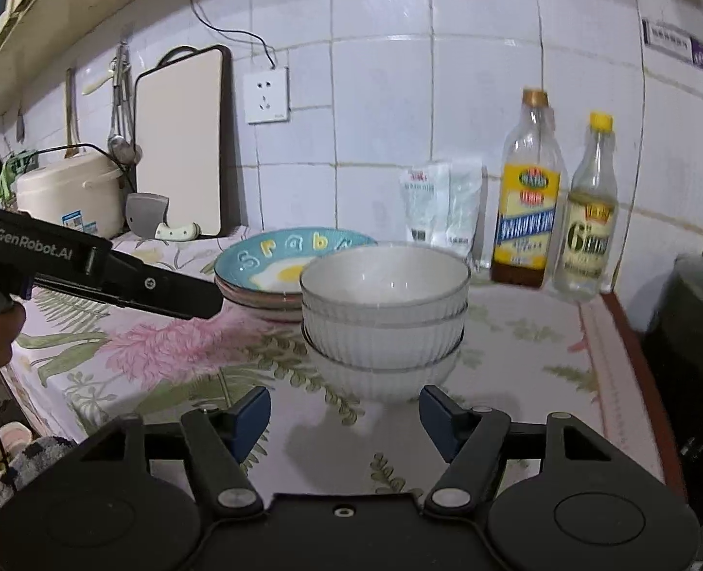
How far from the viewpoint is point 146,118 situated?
62.5 cm

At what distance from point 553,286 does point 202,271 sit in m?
0.506

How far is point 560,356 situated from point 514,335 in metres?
0.056

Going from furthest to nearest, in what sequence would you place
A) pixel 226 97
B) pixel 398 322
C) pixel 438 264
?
1. pixel 226 97
2. pixel 438 264
3. pixel 398 322

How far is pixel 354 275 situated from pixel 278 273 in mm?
169

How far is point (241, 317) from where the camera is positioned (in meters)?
0.388

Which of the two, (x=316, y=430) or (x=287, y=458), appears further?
(x=316, y=430)

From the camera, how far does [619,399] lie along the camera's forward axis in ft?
0.828

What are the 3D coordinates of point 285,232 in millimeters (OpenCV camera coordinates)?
(-94, -77, 506)

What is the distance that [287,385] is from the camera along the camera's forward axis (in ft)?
0.948

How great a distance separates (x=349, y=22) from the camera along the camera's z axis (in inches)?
17.38

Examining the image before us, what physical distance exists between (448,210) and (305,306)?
1.017 feet

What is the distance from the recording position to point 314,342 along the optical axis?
244 millimetres

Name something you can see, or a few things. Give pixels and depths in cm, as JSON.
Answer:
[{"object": "cutting board", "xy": [179, 146], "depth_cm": 60.8}]

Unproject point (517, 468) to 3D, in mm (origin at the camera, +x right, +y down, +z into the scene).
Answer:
(106, 114, 191)

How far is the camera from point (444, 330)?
21.6 centimetres

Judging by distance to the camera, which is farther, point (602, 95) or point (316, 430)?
point (602, 95)

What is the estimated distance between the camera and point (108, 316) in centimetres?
39.4
